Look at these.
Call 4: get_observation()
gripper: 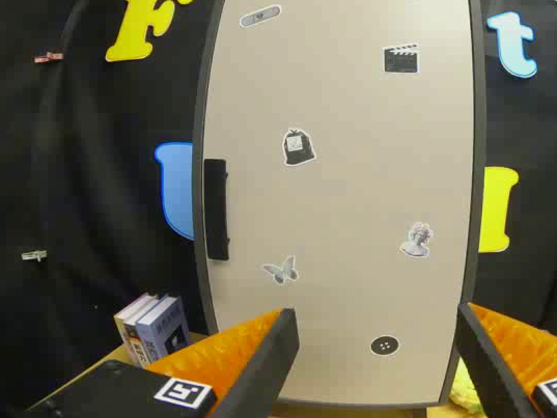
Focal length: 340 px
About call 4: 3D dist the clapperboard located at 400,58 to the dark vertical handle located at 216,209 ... 305 mm
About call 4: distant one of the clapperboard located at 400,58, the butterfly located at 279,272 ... the butterfly
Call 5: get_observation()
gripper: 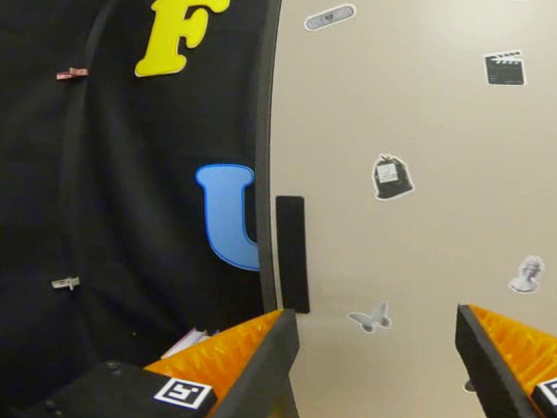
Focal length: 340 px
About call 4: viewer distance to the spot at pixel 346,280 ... 403 mm
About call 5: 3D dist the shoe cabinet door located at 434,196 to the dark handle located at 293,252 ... 149 mm
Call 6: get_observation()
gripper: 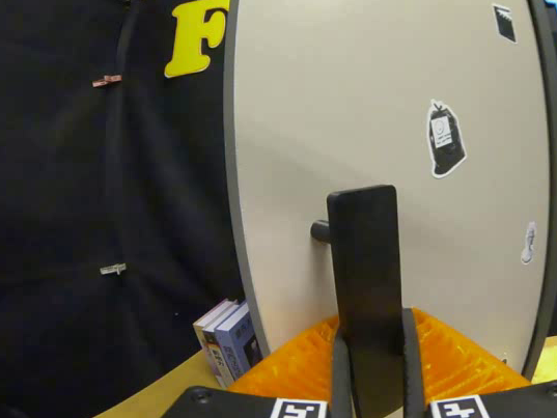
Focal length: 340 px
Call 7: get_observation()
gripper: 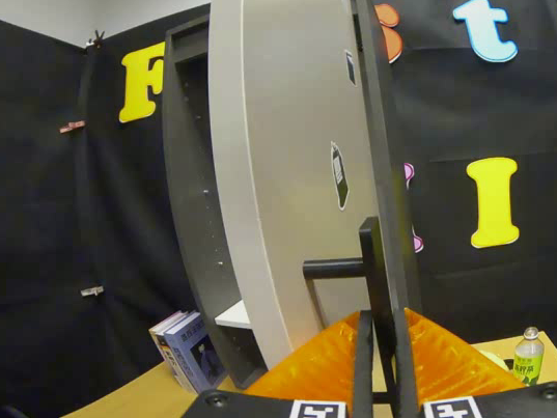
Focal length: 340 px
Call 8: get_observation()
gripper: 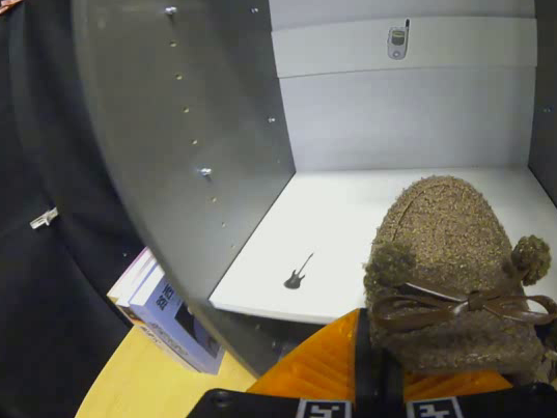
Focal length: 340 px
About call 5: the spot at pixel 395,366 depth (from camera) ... 329 mm
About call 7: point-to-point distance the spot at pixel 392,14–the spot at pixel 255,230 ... 1000 mm
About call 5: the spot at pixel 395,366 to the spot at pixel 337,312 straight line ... 103 mm
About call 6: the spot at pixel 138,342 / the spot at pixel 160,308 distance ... 195 mm
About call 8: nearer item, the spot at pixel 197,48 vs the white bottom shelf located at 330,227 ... the spot at pixel 197,48
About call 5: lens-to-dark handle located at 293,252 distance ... 334 mm
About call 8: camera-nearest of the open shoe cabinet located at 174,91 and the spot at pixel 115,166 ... the spot at pixel 115,166
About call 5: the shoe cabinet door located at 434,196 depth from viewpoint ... 287 mm
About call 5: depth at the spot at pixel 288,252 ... 335 mm
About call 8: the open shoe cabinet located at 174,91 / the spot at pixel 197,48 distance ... 59 mm
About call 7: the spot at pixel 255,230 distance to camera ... 130 mm
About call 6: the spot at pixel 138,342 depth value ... 1082 mm
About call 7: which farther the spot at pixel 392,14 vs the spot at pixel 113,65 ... the spot at pixel 113,65
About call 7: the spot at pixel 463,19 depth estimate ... 746 mm
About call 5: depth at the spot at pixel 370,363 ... 336 mm
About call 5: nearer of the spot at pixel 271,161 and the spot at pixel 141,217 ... the spot at pixel 271,161
